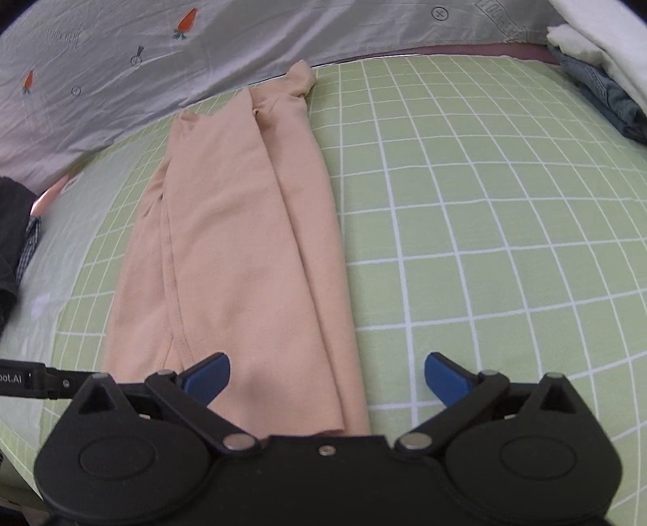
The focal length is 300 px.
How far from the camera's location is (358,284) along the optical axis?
193 millimetres

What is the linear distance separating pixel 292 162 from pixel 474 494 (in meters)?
0.27

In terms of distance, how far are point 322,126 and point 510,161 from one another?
202mm

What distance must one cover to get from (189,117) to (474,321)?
18.08 inches

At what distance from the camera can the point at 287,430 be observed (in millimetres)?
144

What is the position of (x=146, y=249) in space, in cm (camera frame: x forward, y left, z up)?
(22.5, 15.9, 2.7)

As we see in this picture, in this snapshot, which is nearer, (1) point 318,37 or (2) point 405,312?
(2) point 405,312

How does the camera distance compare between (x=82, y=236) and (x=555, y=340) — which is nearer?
(x=555, y=340)

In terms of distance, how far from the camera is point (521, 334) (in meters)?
0.15

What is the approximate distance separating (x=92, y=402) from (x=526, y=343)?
0.667 feet

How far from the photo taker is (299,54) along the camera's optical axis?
417 millimetres

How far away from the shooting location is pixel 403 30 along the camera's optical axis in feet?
1.21

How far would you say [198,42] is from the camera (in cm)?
38.5

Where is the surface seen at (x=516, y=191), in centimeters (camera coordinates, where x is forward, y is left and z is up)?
(20.4, -15.2, 7.3)

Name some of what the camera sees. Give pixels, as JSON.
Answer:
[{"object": "grey printed sheet", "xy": [121, 60]}]

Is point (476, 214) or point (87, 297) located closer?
point (476, 214)

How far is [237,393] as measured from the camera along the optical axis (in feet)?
0.53

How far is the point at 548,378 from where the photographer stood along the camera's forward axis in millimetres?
73
